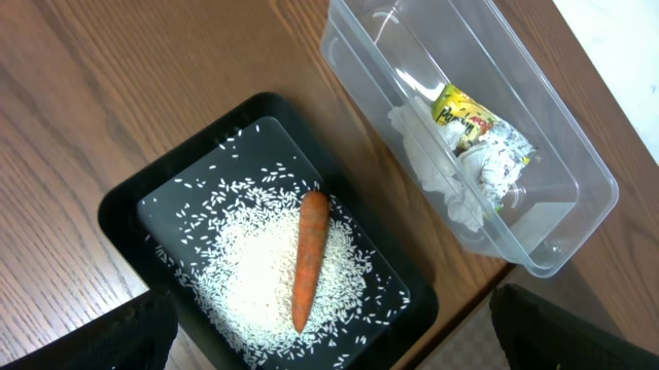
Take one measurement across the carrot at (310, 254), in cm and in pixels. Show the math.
Real size ≈ 12.7 cm
Edge pixels: (304, 326), (316, 191)
Size in pixels = √((316 − 304)² + (326 − 191)²) = 136 px
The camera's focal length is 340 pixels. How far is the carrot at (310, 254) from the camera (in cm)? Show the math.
Depth = focal length × real size ÷ size in pixels = 340 × 12.7 ÷ 136 = 31.8 cm
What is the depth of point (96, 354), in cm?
6.7
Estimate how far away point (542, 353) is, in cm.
7.3
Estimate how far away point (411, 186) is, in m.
0.37
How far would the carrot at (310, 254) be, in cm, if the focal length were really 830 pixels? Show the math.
Depth = focal length × real size ÷ size in pixels = 830 × 12.7 ÷ 136 = 77.5 cm
